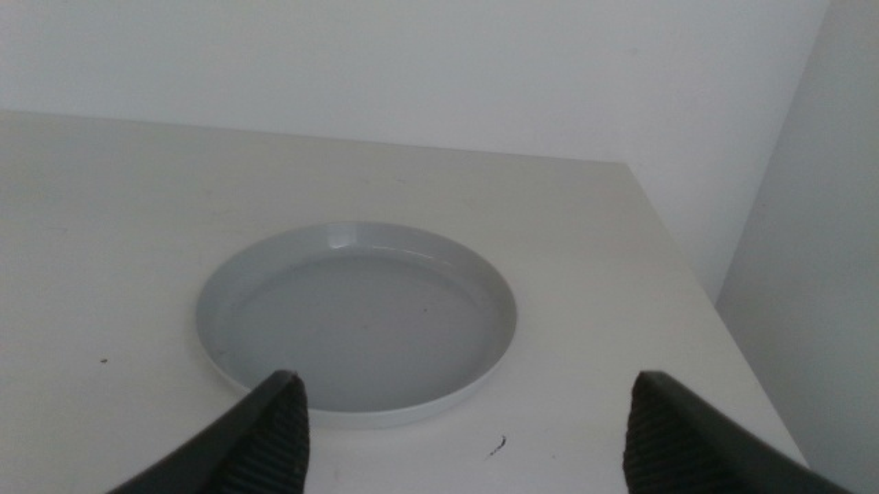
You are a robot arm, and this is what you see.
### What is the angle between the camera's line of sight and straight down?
approx. 59 degrees

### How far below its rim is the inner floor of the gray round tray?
approx. 17 millimeters

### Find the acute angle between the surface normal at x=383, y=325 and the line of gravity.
approx. 0 degrees

